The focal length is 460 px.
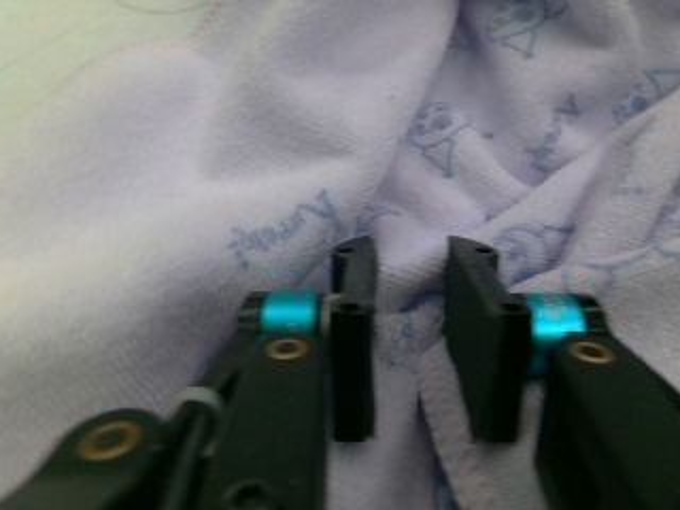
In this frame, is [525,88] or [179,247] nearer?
[179,247]

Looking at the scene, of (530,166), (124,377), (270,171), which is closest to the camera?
(124,377)

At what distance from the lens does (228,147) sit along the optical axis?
0.338 ft

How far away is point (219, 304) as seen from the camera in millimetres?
90

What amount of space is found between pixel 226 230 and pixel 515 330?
5.6cm

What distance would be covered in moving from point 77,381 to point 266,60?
0.078 metres

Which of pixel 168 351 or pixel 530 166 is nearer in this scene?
pixel 168 351

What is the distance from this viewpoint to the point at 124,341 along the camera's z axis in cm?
8.2

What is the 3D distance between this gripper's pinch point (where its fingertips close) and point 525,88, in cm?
8.2

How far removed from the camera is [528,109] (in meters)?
0.144

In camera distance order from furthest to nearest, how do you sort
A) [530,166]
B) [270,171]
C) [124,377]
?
1. [530,166]
2. [270,171]
3. [124,377]

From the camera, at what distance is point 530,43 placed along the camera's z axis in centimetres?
15.2

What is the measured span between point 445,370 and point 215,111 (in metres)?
0.077

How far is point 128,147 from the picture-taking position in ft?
0.324

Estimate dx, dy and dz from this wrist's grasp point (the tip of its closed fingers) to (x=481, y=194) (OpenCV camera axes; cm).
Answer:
(2.5, -2.5, 1.8)

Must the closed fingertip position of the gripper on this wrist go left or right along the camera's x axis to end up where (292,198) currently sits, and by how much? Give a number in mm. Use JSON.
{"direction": "left", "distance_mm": 26}

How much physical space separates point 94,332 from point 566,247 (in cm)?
10.9

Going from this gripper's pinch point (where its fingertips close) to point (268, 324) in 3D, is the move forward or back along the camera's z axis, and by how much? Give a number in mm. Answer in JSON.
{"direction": "back", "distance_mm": 30}

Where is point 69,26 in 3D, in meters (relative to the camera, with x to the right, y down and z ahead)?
(-0.093, -0.079, 0.163)

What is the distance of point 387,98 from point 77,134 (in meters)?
0.075

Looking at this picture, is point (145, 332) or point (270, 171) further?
point (270, 171)

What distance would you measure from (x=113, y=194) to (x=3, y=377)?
0.123 ft

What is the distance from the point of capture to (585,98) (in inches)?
5.73

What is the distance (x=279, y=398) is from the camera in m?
0.061

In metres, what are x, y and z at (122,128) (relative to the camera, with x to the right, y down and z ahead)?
(-0.046, -0.027, 0.100)

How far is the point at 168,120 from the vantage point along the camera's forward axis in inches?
4.12

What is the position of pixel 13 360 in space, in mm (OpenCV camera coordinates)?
(-53, 17, 78)
